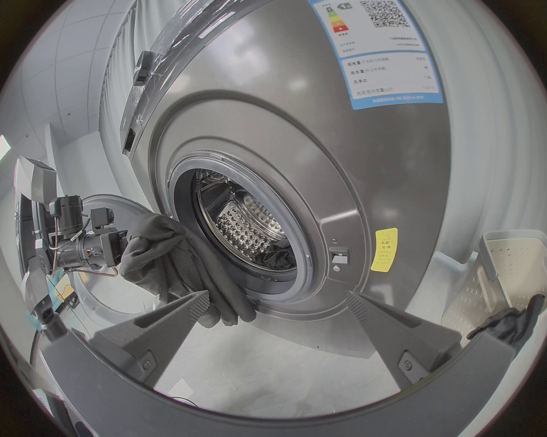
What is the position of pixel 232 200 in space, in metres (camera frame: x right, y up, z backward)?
(-0.172, 0.076, -0.601)

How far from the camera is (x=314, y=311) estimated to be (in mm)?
243

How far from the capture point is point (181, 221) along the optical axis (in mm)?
318

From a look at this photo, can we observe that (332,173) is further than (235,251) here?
No

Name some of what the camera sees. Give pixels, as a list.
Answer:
- dark cloth [512, 324]

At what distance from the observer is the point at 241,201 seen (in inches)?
24.00

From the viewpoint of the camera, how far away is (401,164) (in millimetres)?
81

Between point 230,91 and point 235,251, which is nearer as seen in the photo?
point 230,91

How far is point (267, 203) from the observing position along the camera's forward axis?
15.9 cm

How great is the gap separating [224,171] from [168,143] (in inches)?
5.39

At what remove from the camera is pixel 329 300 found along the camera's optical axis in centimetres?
20.4

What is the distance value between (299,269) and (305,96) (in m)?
0.196

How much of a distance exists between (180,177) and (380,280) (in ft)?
1.074

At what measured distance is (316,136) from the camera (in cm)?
10.1

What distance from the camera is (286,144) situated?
0.119 m

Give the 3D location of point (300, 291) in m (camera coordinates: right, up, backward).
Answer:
(0.044, -0.119, -0.222)

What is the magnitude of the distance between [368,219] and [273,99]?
0.127 metres

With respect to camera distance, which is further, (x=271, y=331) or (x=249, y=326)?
(x=249, y=326)
